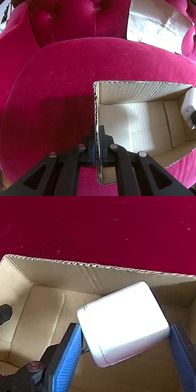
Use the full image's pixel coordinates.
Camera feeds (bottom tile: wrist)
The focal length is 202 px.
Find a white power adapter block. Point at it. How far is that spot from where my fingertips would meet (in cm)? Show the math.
Where the fingertips would meet: pixel (129, 332), depth: about 12.9 cm
White power adapter block: pixel (124, 325), depth: about 11.5 cm
Ahead = object depth - fingertip depth = 11.5 - 12.9 = -1.4 cm
Right of the fingertips: about -0.3 cm
Down from the fingertips: about -0.9 cm
Straight-line distance = sqrt(ahead^2 + right^2 + down^2) = sqrt((-1.4)^2 + (-0.3)^2 + (-0.9)^2) = 1.7 cm
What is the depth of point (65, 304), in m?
0.23
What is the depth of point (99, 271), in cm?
17.6
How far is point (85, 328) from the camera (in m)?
0.12
